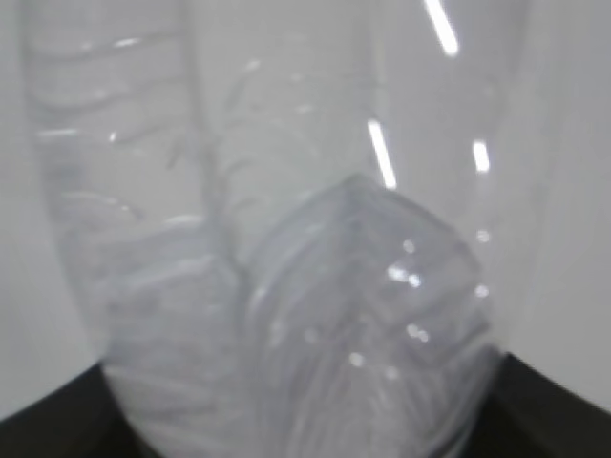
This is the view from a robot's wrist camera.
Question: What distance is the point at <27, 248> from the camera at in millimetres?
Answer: About 271 mm.

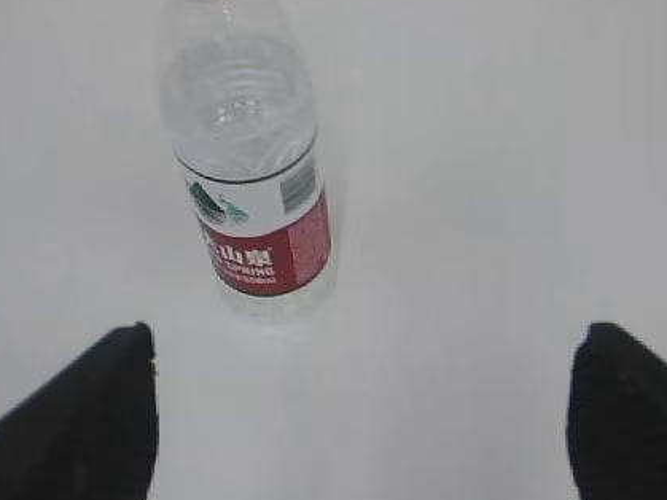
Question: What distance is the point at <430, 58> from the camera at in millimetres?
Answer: About 533 mm.

